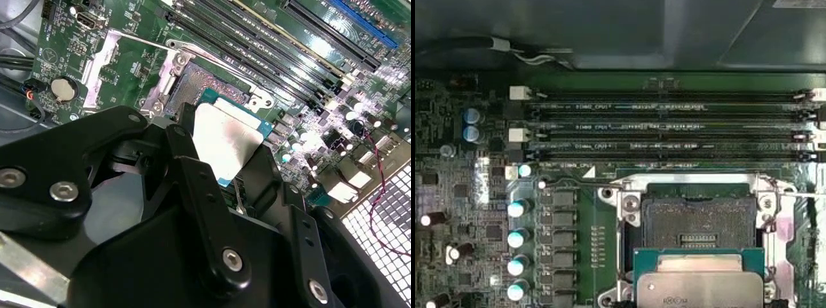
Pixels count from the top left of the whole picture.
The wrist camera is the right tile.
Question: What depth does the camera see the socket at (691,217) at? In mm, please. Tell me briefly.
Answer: Measured from the camera, the socket at (691,217) is 232 mm away.

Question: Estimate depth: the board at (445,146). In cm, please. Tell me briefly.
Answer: The z-distance from the camera to the board at (445,146) is 24.4 cm.

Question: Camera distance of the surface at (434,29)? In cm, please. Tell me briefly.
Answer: In camera coordinates, the surface at (434,29) has a depth of 16.9 cm.

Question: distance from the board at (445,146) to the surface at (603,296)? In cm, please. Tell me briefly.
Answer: The 3D distance between the board at (445,146) and the surface at (603,296) comes to 11.2 cm.

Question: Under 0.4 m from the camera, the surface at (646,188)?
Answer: Yes.

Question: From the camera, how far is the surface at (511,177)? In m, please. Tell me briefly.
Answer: The depth of the surface at (511,177) is 0.242 m.

